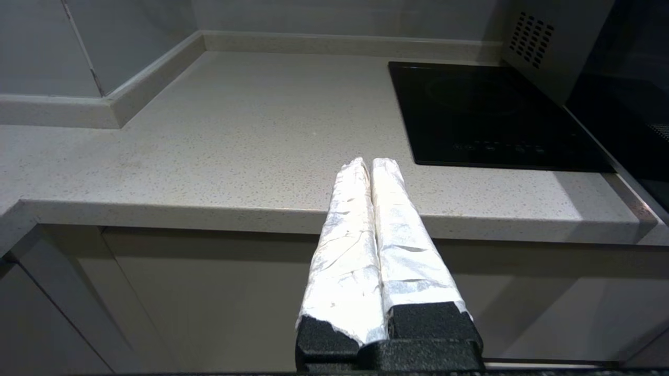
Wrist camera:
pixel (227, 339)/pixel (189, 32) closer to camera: pixel (227, 339)
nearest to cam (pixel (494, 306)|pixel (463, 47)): pixel (494, 306)
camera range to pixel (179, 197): 40 centimeters
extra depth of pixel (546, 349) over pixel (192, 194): 22 centimeters
